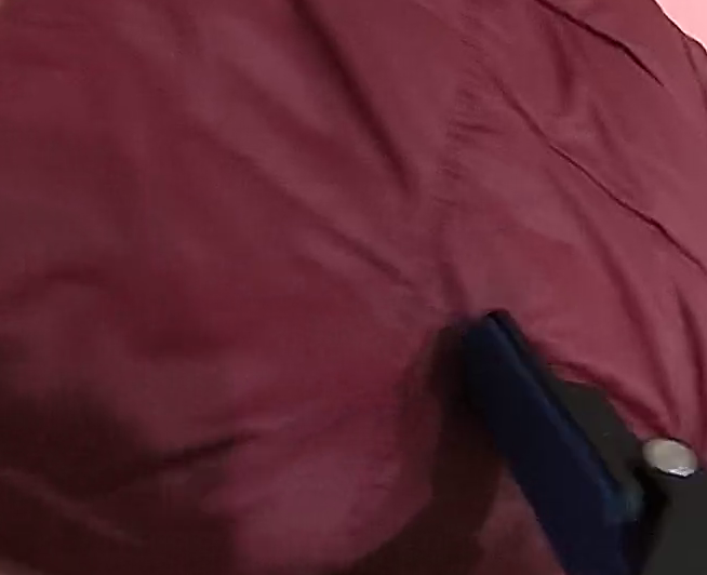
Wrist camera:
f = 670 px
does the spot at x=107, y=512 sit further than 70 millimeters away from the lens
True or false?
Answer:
True.
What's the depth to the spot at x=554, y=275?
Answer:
14.2 centimeters.
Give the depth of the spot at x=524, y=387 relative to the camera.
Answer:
10.7 centimeters.
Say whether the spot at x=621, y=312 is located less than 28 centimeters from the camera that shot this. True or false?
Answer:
True.
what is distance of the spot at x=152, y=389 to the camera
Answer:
8.5 centimeters.
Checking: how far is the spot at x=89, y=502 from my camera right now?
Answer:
8.2 centimeters.
